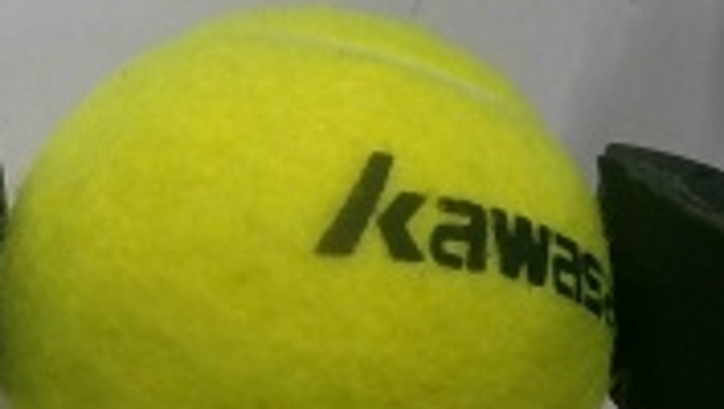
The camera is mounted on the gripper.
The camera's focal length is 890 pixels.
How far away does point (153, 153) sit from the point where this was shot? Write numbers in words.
seven centimetres
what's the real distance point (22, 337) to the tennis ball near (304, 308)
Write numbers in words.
three centimetres
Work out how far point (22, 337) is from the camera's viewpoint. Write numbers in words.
seven centimetres
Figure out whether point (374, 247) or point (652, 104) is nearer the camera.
point (374, 247)
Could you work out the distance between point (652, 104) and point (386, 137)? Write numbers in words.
fourteen centimetres
